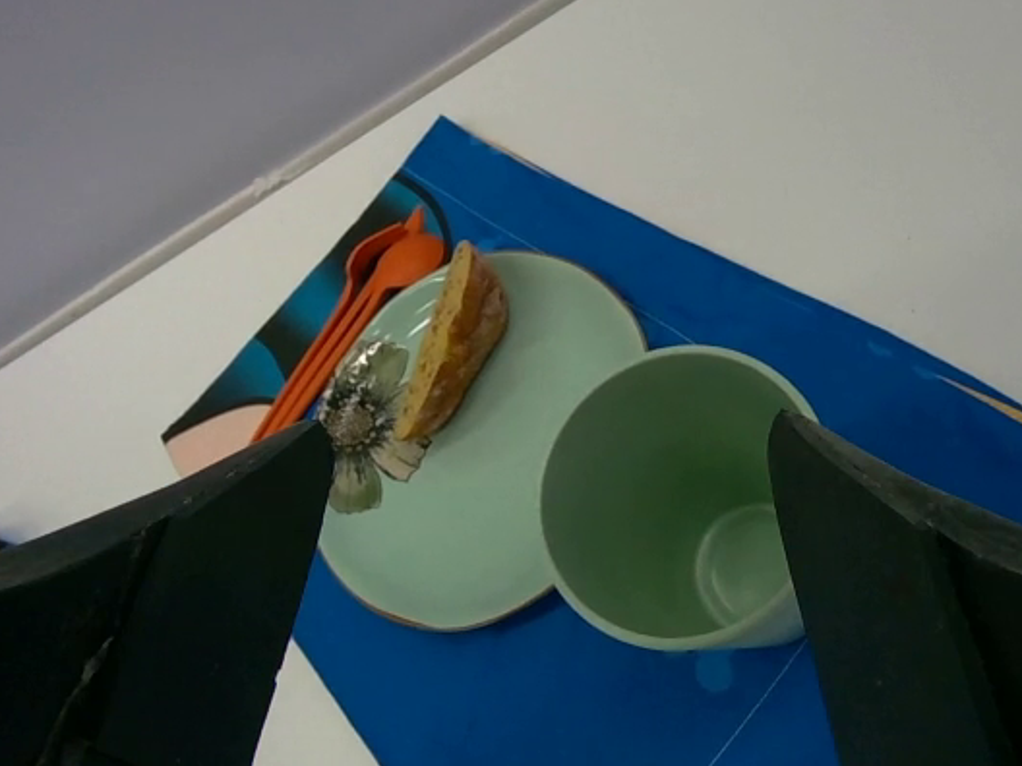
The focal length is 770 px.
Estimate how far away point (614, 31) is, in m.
0.495
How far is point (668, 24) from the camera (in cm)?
47.9
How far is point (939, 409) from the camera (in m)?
0.310
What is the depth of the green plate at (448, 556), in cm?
36.8
